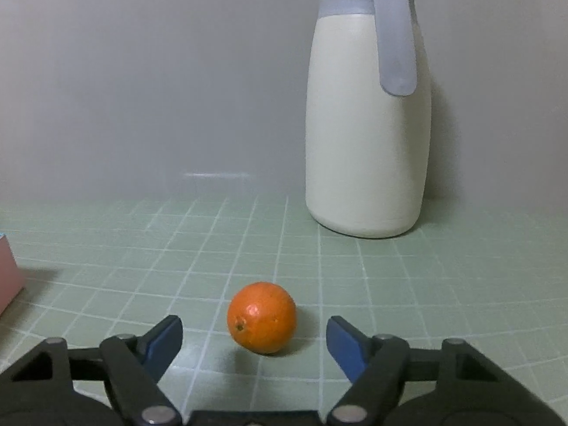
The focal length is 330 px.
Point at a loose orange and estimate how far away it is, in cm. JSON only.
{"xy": [261, 317], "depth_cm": 17.2}
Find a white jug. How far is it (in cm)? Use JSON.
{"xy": [368, 123], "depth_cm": 24.8}
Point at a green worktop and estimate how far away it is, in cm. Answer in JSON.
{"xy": [460, 280], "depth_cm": 23.9}
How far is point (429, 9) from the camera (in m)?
0.280
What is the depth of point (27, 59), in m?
0.391
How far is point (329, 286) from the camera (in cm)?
24.8
